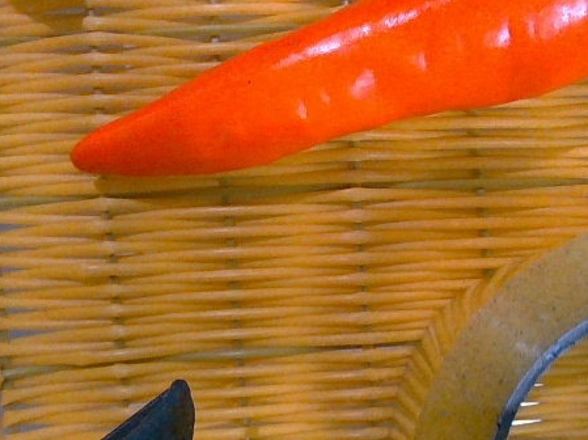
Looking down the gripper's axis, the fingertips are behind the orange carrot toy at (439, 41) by 4.9cm.
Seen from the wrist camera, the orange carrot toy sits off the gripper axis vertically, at 6.0cm up.
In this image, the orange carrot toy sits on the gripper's right.
